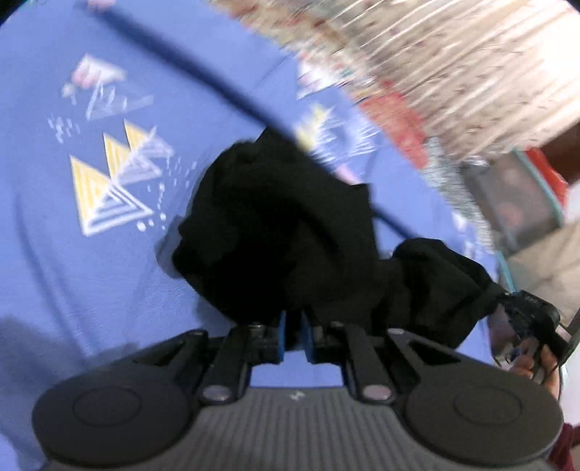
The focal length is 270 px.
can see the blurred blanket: Yes
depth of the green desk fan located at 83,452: Not in view
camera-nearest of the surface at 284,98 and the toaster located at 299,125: Not in the image
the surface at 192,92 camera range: 307 mm
